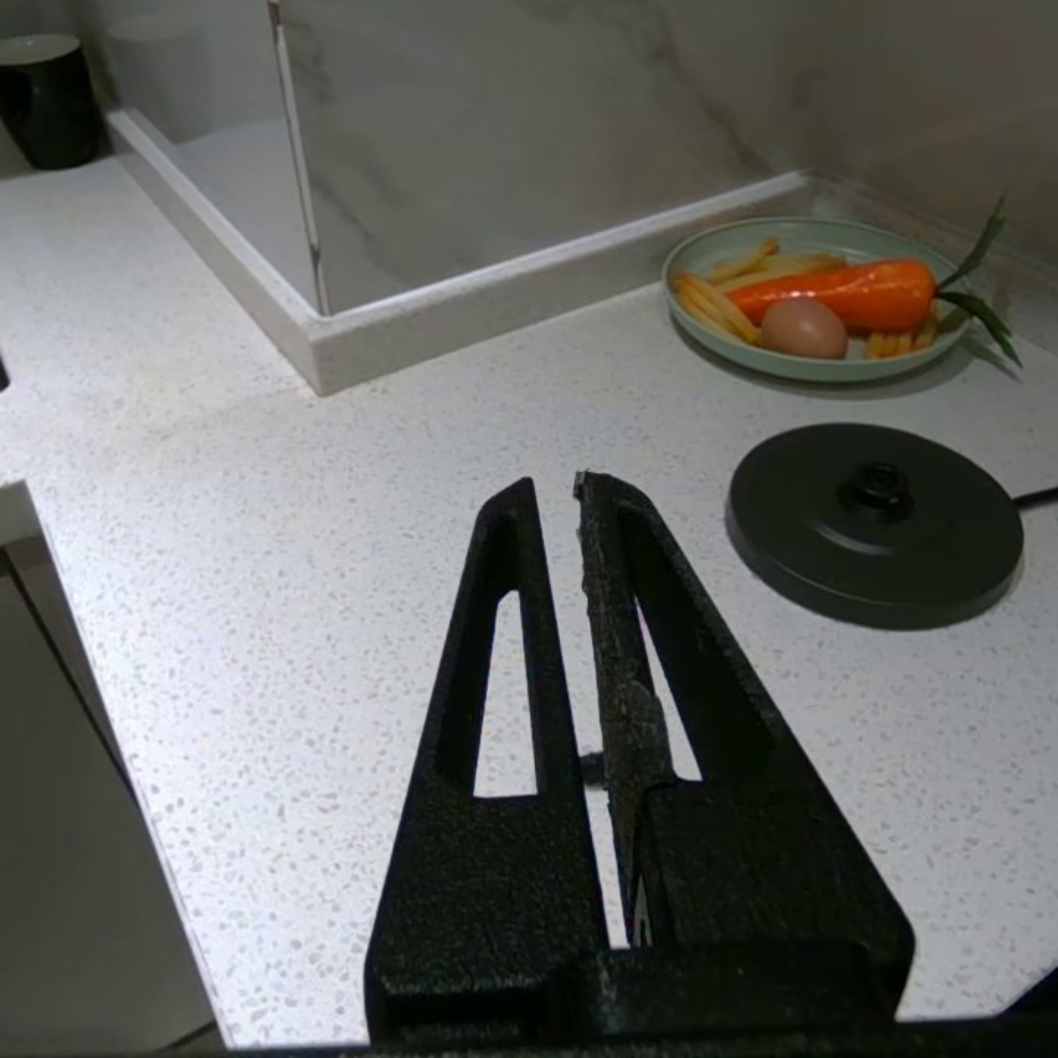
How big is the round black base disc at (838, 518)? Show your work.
Physical span ≈ 13.3 cm
Edge pixels: (728, 497), (1020, 555)
Span in pixels = √((1020 − 728)² + (555 − 497)²) = 298 px
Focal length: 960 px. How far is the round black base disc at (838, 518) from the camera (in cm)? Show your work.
Depth = focal length × physical span / span in pixels = 960 × 13.3 / 298 = 42.8 cm
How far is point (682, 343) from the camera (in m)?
0.603
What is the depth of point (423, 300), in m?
0.584
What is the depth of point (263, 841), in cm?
36.0
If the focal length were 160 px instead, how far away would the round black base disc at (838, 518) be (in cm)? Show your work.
Depth = focal length × physical span / span in pixels = 160 × 13.3 / 298 = 7.1 cm
